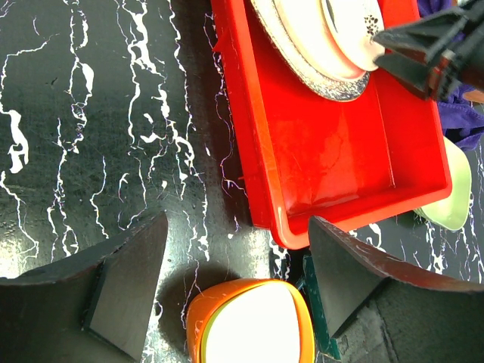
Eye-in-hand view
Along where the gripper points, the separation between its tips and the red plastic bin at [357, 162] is 8.5 inches.
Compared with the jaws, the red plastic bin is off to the right.
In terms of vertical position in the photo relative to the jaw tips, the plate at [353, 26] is further up.
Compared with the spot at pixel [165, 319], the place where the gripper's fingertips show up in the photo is higher.
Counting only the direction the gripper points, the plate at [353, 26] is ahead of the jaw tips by 13.0 inches.
